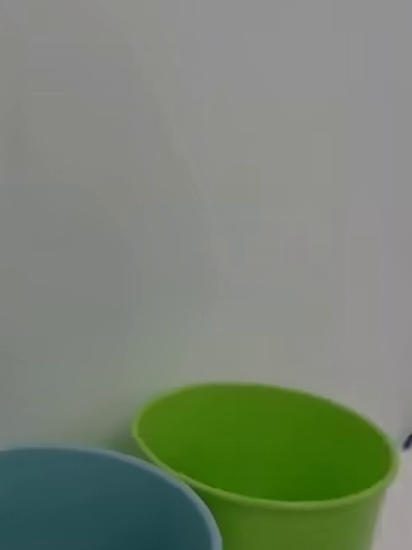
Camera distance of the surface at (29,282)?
About 34.6 cm.
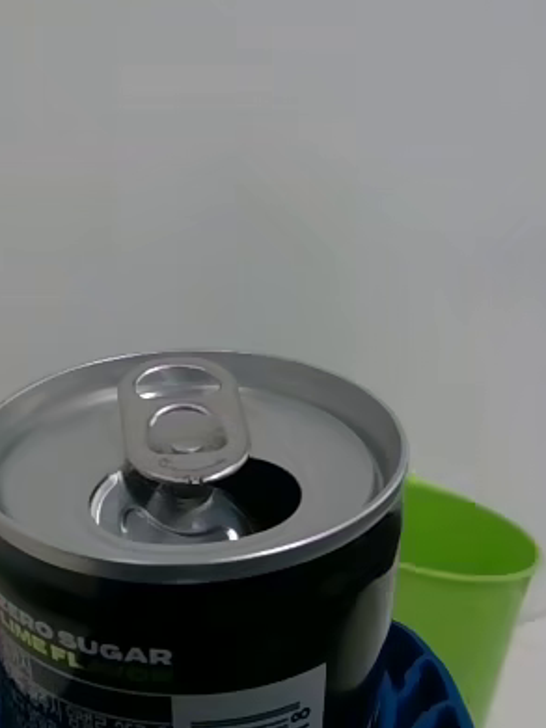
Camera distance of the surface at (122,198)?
About 41.4 cm.
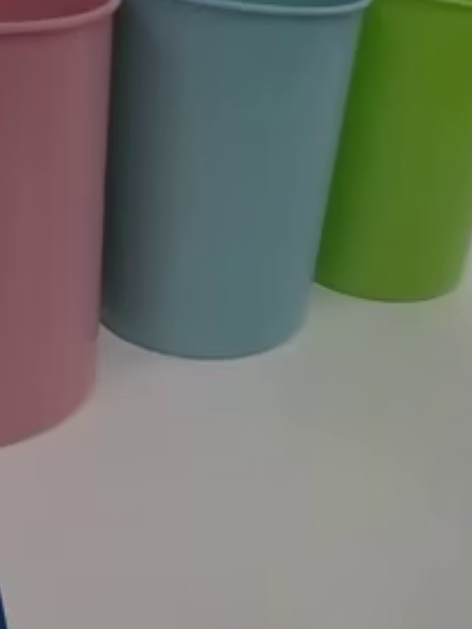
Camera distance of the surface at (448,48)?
About 56.5 cm.
